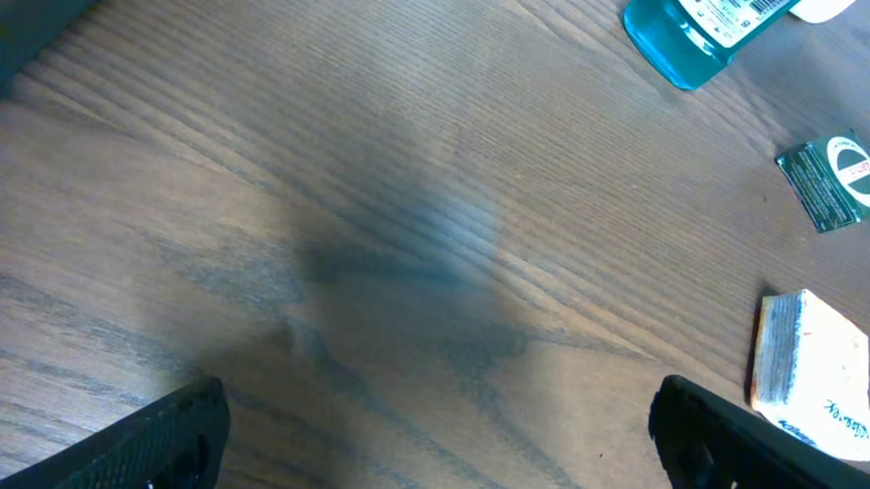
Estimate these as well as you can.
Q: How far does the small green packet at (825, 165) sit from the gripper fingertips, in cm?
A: 35.0
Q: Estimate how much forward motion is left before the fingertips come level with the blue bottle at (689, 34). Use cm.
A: 24.2
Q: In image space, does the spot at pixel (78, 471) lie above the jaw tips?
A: no
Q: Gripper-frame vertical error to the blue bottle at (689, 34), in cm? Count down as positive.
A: -7.0
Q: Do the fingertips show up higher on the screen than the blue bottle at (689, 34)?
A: no
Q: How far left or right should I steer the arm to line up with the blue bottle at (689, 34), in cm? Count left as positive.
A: -16.2
